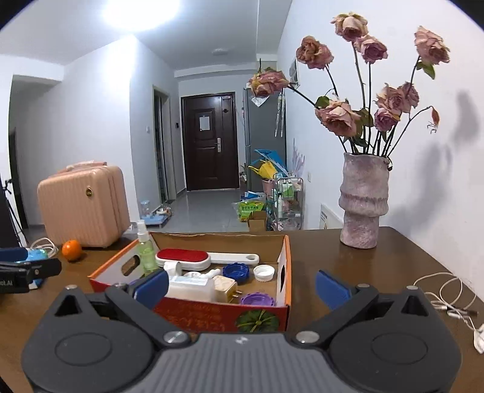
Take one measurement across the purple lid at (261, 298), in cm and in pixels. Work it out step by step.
Real size ≈ 5.2 cm
Edge pixels: (241, 298), (274, 299)
Apparent size = √((274 - 241)² + (299 - 298)²) = 33 px
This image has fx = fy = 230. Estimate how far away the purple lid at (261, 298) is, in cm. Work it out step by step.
Distance = focal length × real size / apparent size = 230 × 5.2 / 33 = 36.2 cm
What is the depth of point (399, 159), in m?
0.580
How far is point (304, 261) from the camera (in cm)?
48.8
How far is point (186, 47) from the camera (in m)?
2.772
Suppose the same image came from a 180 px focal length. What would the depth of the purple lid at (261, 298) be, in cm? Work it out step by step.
Distance = focal length × real size / apparent size = 180 × 5.2 / 33 = 28.4 cm
